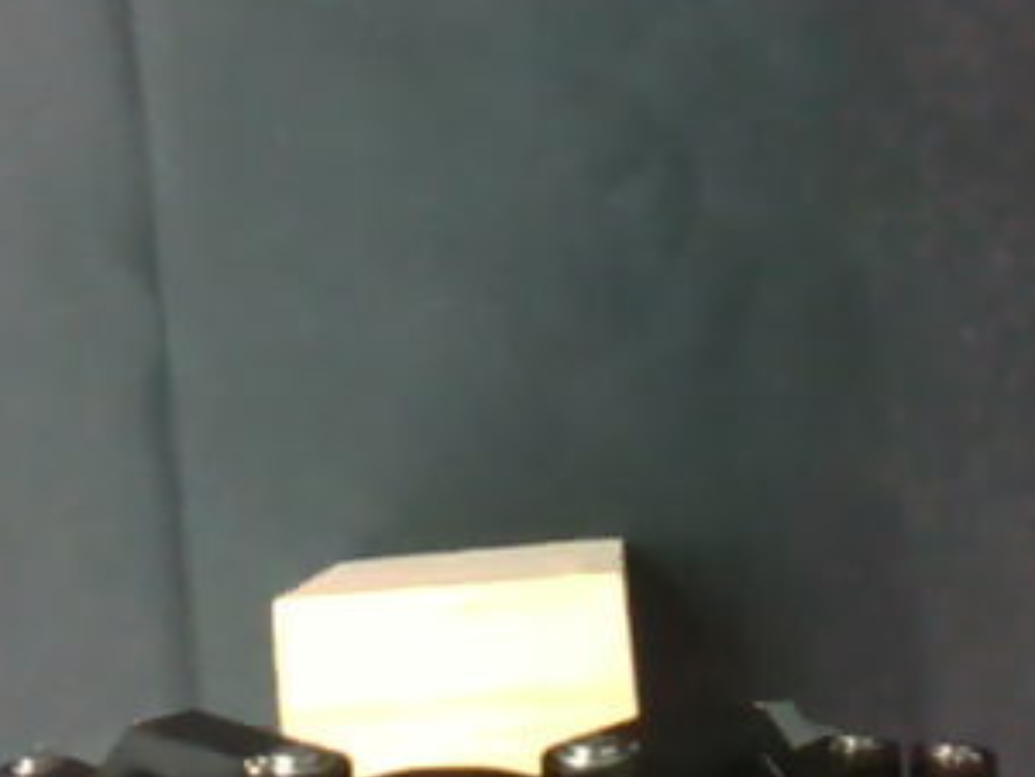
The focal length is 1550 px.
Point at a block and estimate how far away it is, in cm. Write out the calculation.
Position in the image: (459, 661)
Edge pixels: (277, 680), (633, 649)
Apparent size = sqrt((633 - 277)^2 + (680 - 649)^2) = 357 px
Actual size ≈ 6.2 cm
Depth = focal length * actual size / apparent size = 1550 * 6.2 / 357 = 26.9 cm
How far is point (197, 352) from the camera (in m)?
0.333
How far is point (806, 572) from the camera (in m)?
0.315
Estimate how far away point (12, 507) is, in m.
0.334
